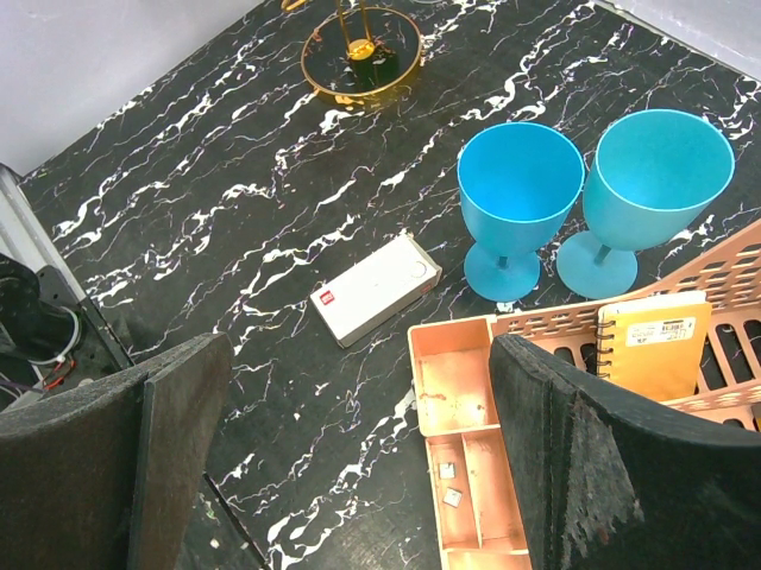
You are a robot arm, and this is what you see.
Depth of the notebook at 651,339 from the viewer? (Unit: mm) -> 356 mm
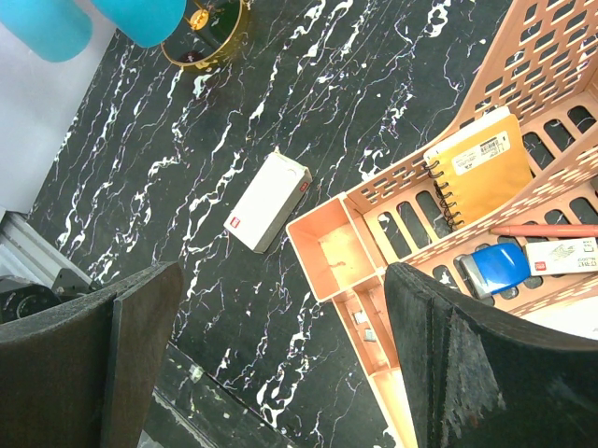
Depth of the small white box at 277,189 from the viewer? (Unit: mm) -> 440 mm
